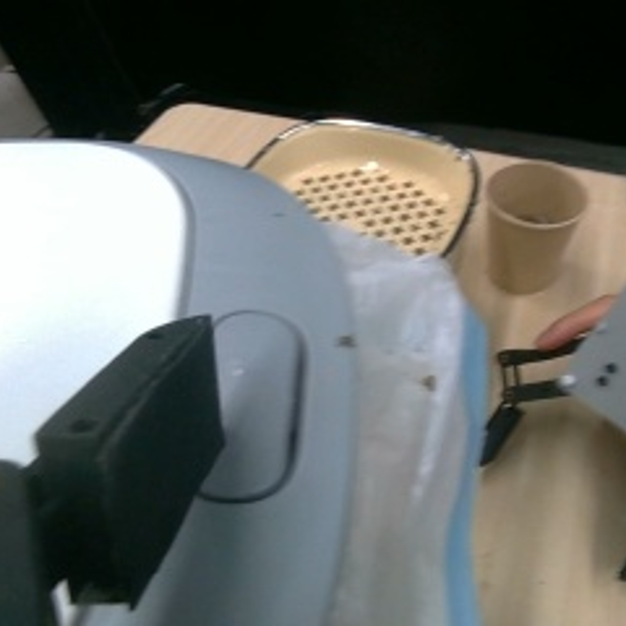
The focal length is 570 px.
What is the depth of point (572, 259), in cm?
47.8
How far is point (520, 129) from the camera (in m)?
1.560
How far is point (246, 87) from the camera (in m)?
1.654
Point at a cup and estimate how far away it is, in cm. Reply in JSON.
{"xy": [538, 196], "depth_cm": 43.7}
